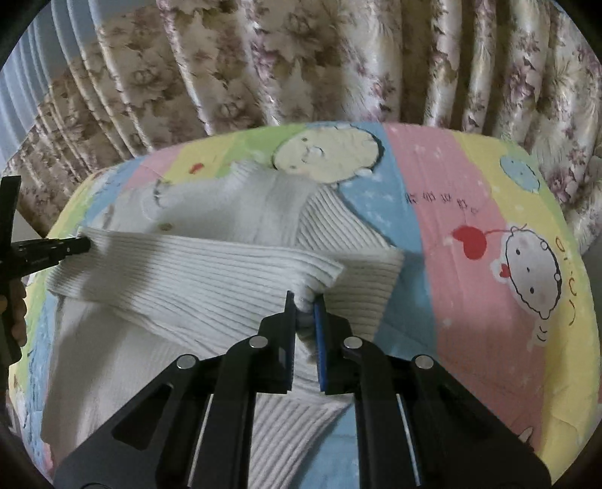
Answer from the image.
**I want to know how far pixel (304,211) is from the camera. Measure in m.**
0.205 meters

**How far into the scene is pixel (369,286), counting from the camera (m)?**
0.135 meters

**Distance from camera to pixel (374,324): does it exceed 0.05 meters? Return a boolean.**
True

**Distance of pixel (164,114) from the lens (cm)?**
52.5 centimeters

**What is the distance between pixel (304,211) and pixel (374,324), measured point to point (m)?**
0.117 meters

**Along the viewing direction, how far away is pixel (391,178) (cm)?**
23.5 centimeters

